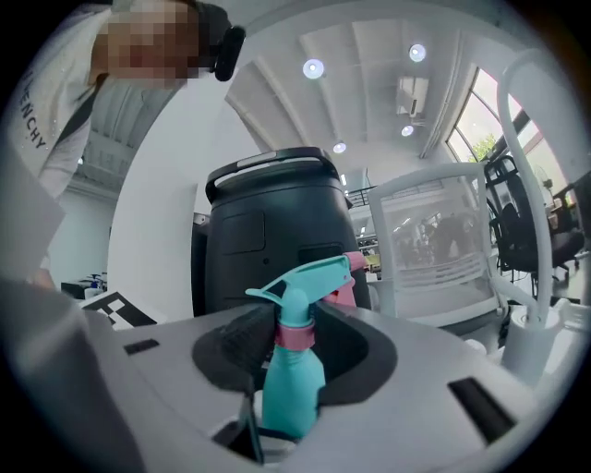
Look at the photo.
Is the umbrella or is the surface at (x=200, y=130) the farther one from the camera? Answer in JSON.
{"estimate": null}

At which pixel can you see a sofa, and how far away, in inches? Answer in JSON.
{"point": null, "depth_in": null}

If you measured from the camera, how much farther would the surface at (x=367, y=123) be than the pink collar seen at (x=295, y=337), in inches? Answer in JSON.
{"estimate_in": 145.7}

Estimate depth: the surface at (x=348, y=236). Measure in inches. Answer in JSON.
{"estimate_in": 15.1}

